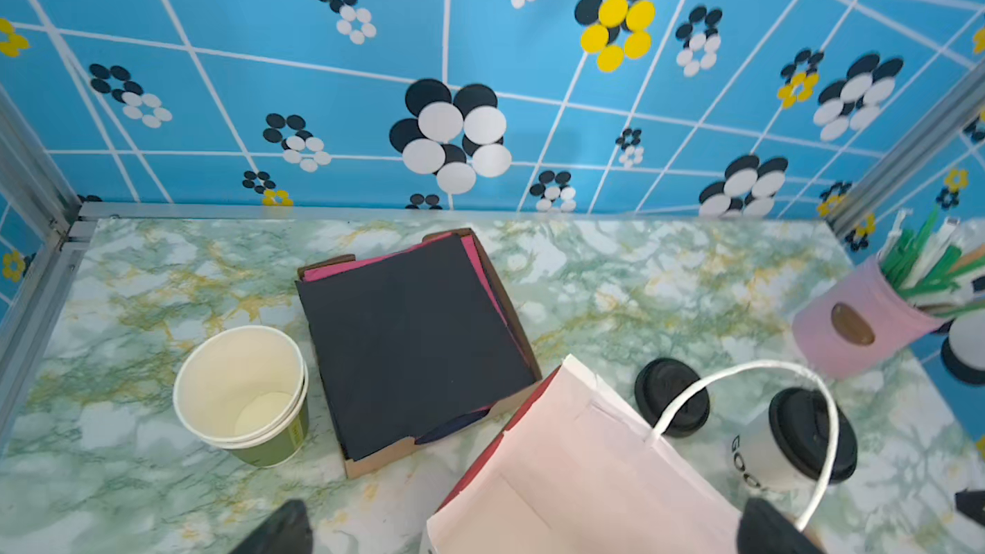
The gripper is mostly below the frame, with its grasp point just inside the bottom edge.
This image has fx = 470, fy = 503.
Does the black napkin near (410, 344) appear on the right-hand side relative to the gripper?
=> no
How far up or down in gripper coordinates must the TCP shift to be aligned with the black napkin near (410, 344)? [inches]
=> down: 8.3 in
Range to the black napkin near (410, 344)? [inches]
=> ~19.6 in
